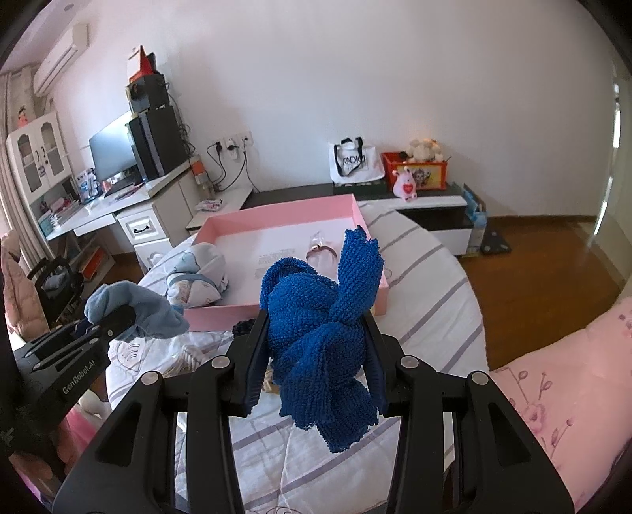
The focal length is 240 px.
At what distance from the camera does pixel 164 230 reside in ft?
3.268

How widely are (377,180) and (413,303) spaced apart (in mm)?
1054

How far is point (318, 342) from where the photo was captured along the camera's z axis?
86 mm

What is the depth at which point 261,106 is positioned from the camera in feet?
3.603

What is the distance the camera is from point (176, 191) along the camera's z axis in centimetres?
107.7

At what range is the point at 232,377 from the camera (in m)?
0.073

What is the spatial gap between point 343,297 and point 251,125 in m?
1.330

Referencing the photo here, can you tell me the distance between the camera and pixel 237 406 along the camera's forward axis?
0.062 meters

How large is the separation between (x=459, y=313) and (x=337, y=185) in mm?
1084

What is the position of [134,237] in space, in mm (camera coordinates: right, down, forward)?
(-931, -93, 1011)

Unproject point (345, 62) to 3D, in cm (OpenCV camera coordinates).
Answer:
(15.6, -96.1, 93.2)

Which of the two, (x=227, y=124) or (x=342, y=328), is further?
(x=227, y=124)

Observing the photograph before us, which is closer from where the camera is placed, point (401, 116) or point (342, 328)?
point (342, 328)

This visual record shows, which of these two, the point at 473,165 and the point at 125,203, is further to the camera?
the point at 473,165

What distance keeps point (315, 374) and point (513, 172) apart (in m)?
1.874

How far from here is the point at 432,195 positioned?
1.130m

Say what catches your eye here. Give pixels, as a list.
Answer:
- air cooler (59, 59)

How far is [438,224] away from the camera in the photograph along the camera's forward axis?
1.121 m
